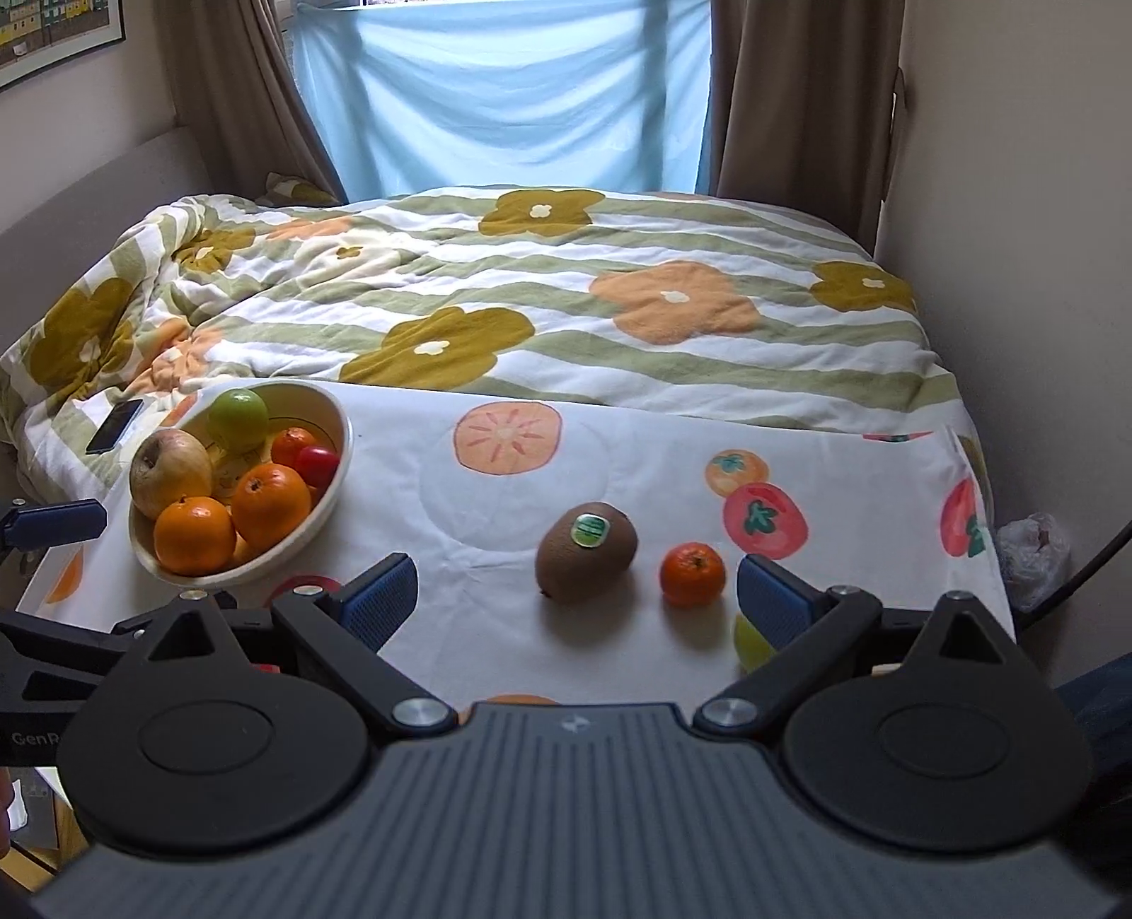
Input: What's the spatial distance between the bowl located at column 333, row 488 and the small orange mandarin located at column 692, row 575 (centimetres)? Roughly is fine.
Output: Just about 22 centimetres.
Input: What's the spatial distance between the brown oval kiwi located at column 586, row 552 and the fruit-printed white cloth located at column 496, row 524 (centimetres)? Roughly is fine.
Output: Just about 8 centimetres.
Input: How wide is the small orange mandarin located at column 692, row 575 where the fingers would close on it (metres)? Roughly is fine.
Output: Maybe 0.04 metres.
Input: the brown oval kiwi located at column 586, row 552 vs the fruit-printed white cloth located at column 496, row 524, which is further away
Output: The fruit-printed white cloth is further away.
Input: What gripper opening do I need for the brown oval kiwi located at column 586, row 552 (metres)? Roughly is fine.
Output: The brown oval kiwi located at column 586, row 552: about 0.06 metres.
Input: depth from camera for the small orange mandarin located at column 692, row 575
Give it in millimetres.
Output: The small orange mandarin located at column 692, row 575 sits about 271 millimetres away.
